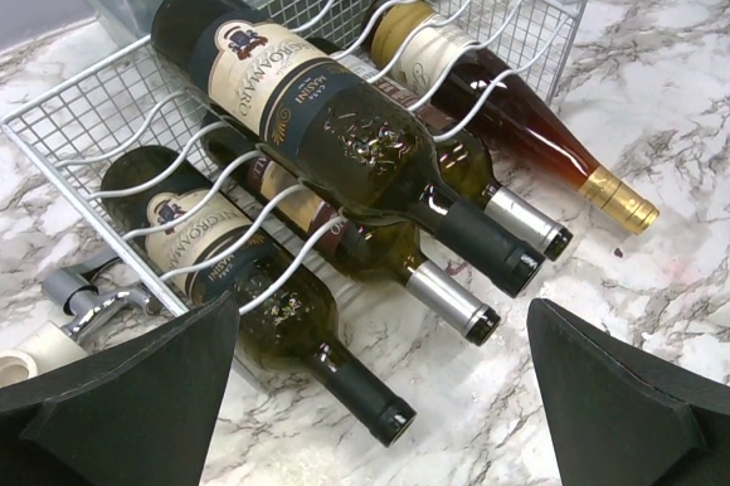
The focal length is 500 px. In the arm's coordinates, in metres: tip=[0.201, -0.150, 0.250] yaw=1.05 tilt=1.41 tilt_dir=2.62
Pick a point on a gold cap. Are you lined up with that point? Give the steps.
Gold cap: at (621, 202)
Going straight down, the gripper lands at: (392, 429)
Offset right in the image ≈ 0.189 m
Offset up in the image ≈ 0.181 m
Image right, in the arm's axes = (cos(yaw), sin(yaw)) = (cos(1.05), sin(1.05)) = (0.498, 0.867)
Image up, in the arm's axes = (-sin(yaw), cos(yaw)) = (-0.867, 0.498)
Move = offset right · image right + offset up · image up = 0.189 · (0.498, 0.867) + 0.181 · (-0.867, 0.498) = (-0.063, 0.254) m
New position = tip + move = (0.201, -0.150) + (-0.063, 0.254) = (0.138, 0.104) m
Length of the move = √((-0.063)² + 0.254²) = 0.262 m
Lined up (within 0.02 m)? 0.262 ≥ 0.02, so no
